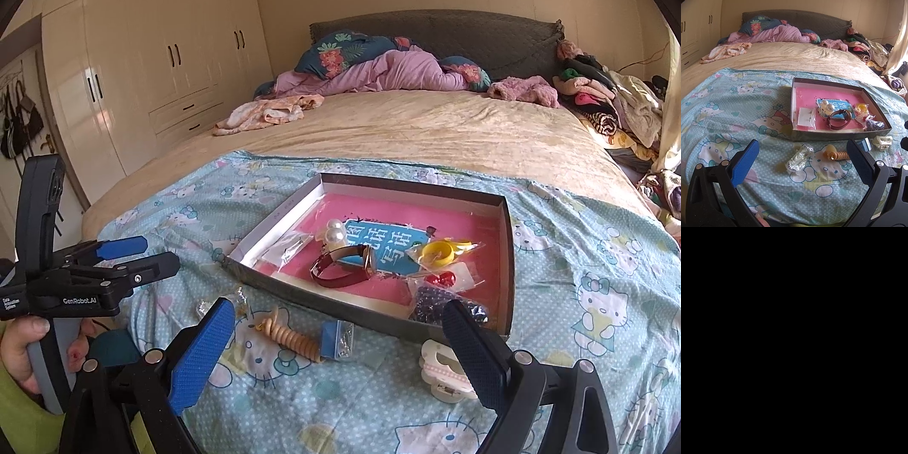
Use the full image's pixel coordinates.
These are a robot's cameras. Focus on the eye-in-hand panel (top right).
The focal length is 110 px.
estimated depth of the jewelry box at [837, 135]: 8.3 inches
farther of pixel [777, 60] and pixel [862, 27]: pixel [862, 27]
spatial distance the jewelry box at [837, 135] to pixel [862, 27]: 100.3 inches
depth of pixel [861, 105]: 11.8 inches
pixel [748, 97] depth value: 12.0 inches
